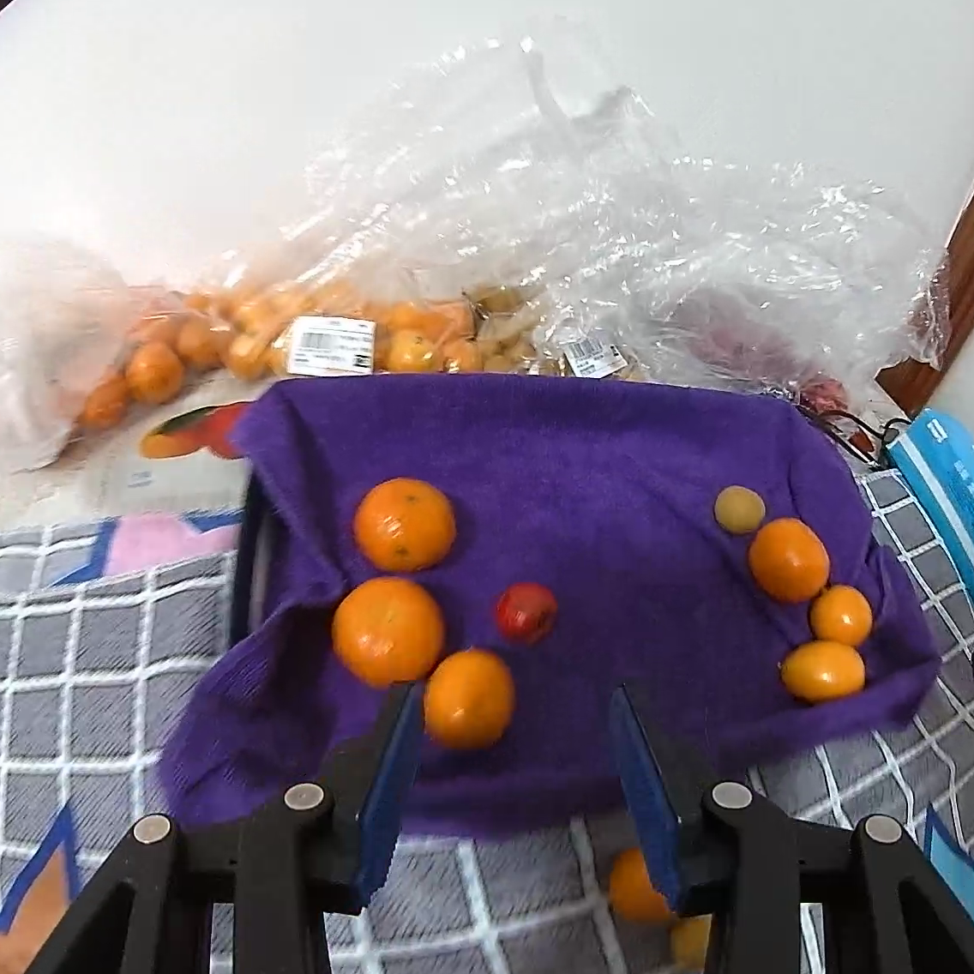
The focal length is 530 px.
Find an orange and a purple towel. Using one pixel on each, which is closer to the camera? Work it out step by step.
Orange: at (389, 626), depth ≈ 17.9 cm
Purple towel: at (580, 487), depth ≈ 27.6 cm
Comparison: 17.9 < 27.6
Closer to the camera: orange
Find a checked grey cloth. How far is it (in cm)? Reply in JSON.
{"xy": [94, 700], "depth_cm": 16.4}
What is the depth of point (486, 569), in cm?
23.6
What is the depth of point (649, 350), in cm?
29.6
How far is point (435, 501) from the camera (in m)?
0.217
